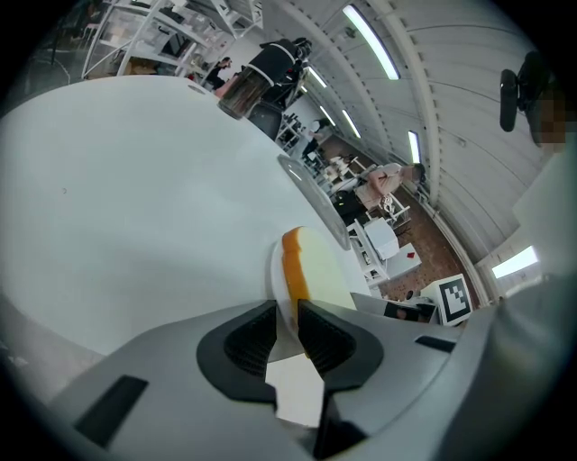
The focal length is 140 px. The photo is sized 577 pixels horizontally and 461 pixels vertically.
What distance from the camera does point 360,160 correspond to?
444.3 cm

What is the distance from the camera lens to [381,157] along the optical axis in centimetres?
385.8

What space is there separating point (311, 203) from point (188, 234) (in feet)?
1.039

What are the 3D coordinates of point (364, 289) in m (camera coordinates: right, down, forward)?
(0.238, 0.181, 0.371)

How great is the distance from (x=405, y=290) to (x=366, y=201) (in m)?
2.796

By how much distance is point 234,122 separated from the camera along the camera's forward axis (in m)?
0.293

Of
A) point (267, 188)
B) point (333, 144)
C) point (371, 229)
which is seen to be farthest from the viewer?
point (333, 144)

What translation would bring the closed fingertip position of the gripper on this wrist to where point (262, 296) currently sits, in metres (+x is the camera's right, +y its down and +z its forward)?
(-0.030, 0.005, 0.004)

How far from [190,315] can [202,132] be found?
246 mm

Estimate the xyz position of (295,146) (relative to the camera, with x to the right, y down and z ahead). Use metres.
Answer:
(0.194, -2.160, 3.135)

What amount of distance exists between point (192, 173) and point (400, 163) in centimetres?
493.8

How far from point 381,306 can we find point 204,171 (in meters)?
0.275

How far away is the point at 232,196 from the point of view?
0.503 feet

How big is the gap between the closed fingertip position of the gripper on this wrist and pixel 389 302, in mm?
132

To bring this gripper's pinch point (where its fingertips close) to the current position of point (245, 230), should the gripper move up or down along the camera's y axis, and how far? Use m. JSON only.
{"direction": "up", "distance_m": 0.054}

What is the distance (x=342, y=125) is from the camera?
460.7 centimetres

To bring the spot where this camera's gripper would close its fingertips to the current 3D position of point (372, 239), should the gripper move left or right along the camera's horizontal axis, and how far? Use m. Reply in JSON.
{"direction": "right", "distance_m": 0.919}

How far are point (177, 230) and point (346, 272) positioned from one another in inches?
13.11

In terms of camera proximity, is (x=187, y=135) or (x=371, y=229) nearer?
(x=187, y=135)

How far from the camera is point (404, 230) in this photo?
9.604ft

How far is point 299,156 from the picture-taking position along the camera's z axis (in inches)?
127.63

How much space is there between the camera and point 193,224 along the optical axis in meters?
0.100

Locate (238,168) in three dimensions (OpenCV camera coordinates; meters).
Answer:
(-0.076, -0.097, 0.195)

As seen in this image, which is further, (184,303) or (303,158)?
(303,158)

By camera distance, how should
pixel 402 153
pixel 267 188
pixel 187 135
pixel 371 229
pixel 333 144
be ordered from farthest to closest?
pixel 333 144
pixel 402 153
pixel 371 229
pixel 267 188
pixel 187 135

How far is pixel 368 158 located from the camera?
4.273 meters

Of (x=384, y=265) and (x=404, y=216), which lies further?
(x=404, y=216)
